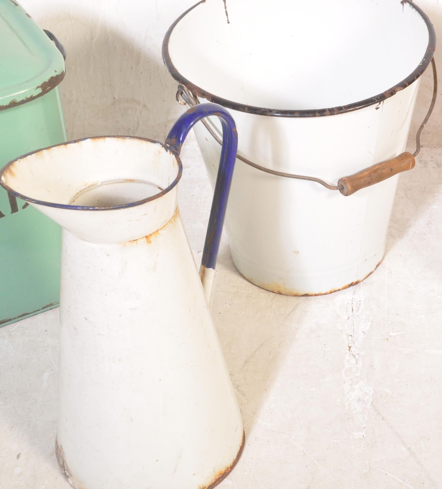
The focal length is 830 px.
depth to the wire bucket handle at (343, 182): 0.898 meters
depth at point (129, 352): 0.736 meters
viewer distance to the wooden handle grip: 0.901 meters
the blue jug handle at (220, 181) distance from lens: 0.785 meters
point (317, 337) depth (from camera): 0.994 meters
